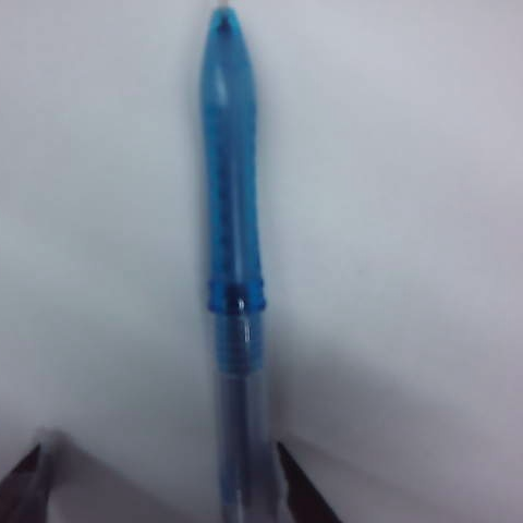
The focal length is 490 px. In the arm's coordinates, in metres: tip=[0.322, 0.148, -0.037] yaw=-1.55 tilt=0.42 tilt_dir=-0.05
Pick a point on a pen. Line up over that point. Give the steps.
Pen: pixel (235, 274)
Spot straight below the gripper: (155, 431)
Error right in the picture ≈ 0.016 m
Error up in the picture ≈ 0.035 m
Picture right, in the arm's axes = (cos(yaw), sin(yaw)) = (cos(-1.55), sin(-1.55)) = (0.021, -1.000)
Picture up, in the arm's axes = (-sin(yaw), cos(yaw)) = (1.000, 0.021)
Move = error right × picture right + error up × picture up = 0.016 × (0.021, -1.000) + 0.035 × (1.000, 0.021) = (0.035, -0.015) m
New position = tip + move = (0.322, 0.148) + (0.035, -0.015) = (0.357, 0.133) m
Length of the move = √(0.035² + (-0.015)²) = 0.038 m
Already lined up (within 0.02 m)? 0.038 ≥ 0.02, so no
